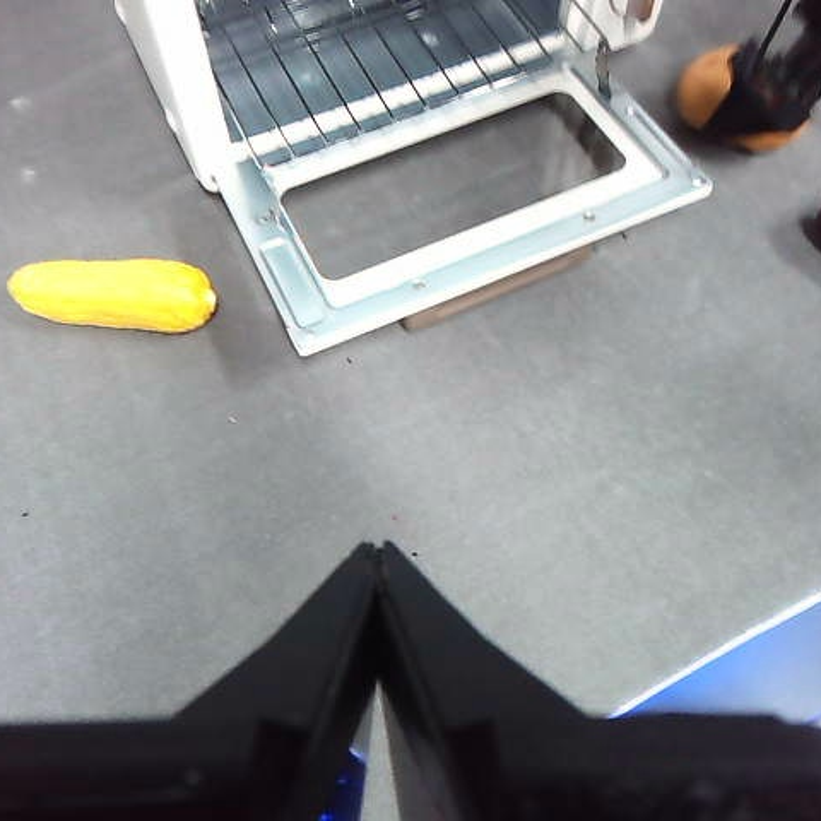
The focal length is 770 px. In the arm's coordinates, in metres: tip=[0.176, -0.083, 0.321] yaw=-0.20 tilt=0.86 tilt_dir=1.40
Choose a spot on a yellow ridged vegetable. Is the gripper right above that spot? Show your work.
Yellow ridged vegetable: pixel (147, 295)
Spot straight below the gripper: (398, 765)
Error right in the image ~ -0.153 m
Error up in the image ~ 0.267 m
Image right, in the arm's axes = (cos(yaw), sin(yaw)) = (cos(-0.20), sin(-0.20)) = (0.980, -0.199)
Image up, in the arm's axes = (-sin(yaw), cos(yaw)) = (0.199, 0.980)
Move = error right * image right + error up * image up = -0.153 * (0.980, -0.199) + 0.267 * (0.199, 0.980) = (-0.097, 0.292) m
Goal = tip + move = (0.176, -0.083) + (-0.097, 0.292) = (0.079, 0.209) m
Length of the move = sqrt((-0.097)**2 + 0.292**2) = 0.308 m
Lined up (within 0.02 m)? 0.308 >= 0.02, so no
